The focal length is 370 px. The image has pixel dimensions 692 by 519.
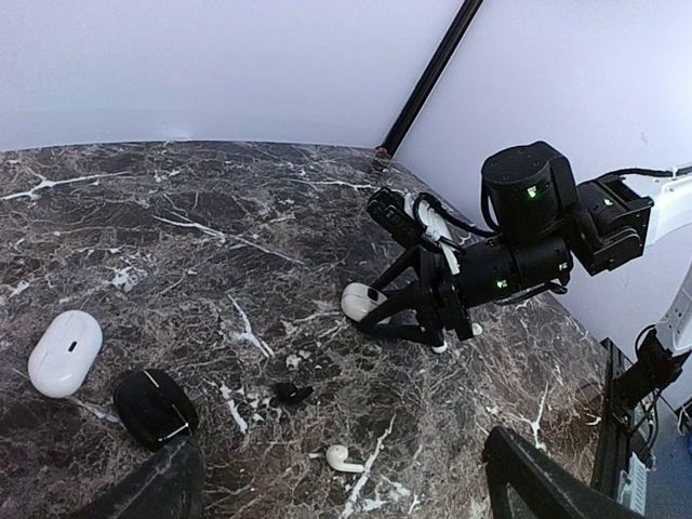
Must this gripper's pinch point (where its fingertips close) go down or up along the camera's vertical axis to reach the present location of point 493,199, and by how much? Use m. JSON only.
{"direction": "up", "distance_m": 0.102}

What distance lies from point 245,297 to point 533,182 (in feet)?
0.847

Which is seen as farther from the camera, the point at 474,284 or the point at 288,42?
the point at 288,42

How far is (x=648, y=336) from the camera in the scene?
0.448 metres

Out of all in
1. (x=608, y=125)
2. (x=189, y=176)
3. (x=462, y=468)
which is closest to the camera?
(x=462, y=468)

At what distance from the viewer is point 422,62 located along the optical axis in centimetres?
79.4

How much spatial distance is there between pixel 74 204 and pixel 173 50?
0.256 m

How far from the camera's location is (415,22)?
0.679m

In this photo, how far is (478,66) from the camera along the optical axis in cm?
76.6

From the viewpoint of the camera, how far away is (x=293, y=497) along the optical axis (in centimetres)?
20.7

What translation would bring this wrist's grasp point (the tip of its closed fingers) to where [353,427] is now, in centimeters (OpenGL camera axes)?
(1.0, -7.6, -17.8)

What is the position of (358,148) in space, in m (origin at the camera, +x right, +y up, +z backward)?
(0.048, 0.253, -0.810)

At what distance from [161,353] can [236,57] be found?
44.7cm

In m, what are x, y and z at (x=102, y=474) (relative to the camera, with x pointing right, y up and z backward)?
(-0.137, -0.124, -0.162)

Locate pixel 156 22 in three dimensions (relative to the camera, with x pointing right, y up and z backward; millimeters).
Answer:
(-231, 305, -366)

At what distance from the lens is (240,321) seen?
303mm

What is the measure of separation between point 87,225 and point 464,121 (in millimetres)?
818

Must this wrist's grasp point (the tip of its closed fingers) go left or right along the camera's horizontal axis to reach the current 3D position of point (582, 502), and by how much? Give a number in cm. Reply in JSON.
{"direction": "right", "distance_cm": 4.6}

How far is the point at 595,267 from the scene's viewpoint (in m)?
0.263

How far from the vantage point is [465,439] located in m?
0.306

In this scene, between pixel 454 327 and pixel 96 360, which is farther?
pixel 454 327

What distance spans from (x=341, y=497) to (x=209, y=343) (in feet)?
0.498

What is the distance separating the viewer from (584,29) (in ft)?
1.892

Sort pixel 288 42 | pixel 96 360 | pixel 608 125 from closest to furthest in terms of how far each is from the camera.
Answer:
pixel 96 360 < pixel 288 42 < pixel 608 125

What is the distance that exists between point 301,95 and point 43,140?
44.4 centimetres

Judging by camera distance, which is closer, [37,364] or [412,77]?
[37,364]

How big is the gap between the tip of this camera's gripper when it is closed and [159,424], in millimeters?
148
